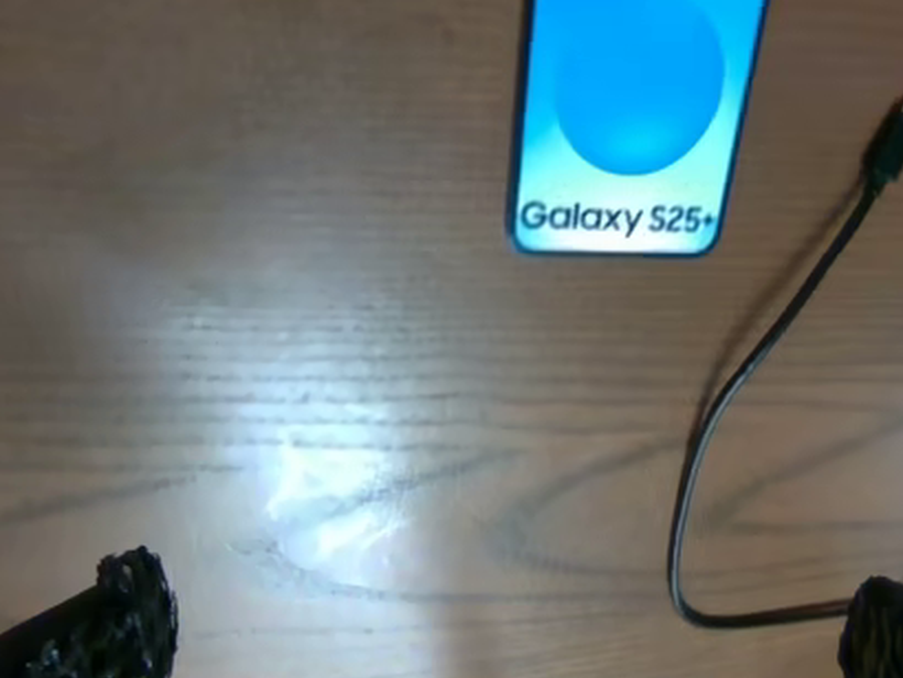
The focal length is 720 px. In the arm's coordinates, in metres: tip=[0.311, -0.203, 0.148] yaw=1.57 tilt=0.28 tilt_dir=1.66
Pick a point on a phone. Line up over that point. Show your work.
Phone: pixel (626, 115)
Going straight down, the gripper lands at: (371, 277)
Gap right in the image ≈ 0.080 m
Gap up in the image ≈ 0.050 m
Image right, in the arm's axes = (cos(yaw), sin(yaw)) = (cos(1.57), sin(1.57)) = (0.001, 1.000)
Image up, in the arm's axes = (-sin(yaw), cos(yaw)) = (-1.000, 0.001)
Move = gap right × image right + gap up × image up = 0.080 × (0.001, 1.000) + 0.050 × (-1.000, 0.001) = (-0.050, 0.080) m
Target = tip + move = (0.311, -0.203) + (-0.050, 0.080) = (0.261, -0.123) m
Length of the move = √((-0.050)² + 0.080²) = 0.094 m
Lined up already (within 0.02 m)? 0.094 ≥ 0.02, so no
